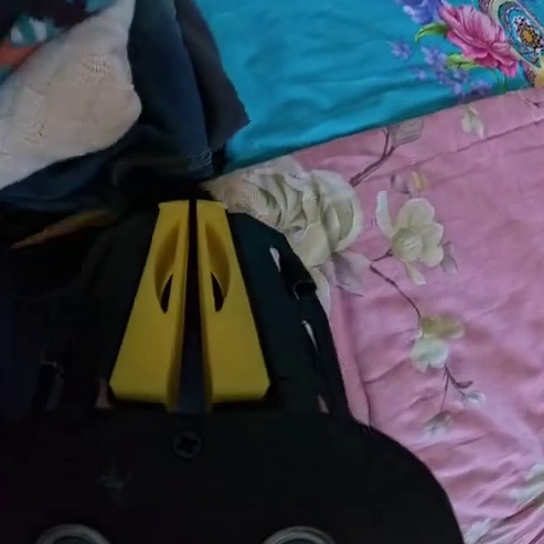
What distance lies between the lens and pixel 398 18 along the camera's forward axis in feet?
0.811

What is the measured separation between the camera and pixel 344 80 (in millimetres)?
239

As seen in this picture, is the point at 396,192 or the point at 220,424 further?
the point at 396,192

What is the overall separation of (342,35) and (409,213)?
17.7cm

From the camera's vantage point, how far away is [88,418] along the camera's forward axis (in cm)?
4.9

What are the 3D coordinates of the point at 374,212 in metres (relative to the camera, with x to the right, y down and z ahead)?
(0.080, -0.042, 0.236)

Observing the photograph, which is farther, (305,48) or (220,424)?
(305,48)

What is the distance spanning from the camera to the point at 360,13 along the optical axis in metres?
0.244

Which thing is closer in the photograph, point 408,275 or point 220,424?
point 220,424

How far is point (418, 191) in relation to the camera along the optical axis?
0.237 metres

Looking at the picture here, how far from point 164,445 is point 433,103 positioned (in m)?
0.312

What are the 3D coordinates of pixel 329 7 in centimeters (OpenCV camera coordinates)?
(7.7, -25.7, 24.2)

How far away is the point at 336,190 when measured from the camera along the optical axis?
23.4cm

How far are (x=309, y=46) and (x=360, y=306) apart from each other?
0.743 feet

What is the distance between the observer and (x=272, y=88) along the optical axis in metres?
0.234

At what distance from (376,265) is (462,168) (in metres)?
0.117

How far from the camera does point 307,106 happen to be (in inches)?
9.27

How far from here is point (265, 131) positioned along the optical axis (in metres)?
0.233

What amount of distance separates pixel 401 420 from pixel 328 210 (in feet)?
0.588

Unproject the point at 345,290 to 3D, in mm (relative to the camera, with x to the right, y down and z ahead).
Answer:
(55, 15, 235)
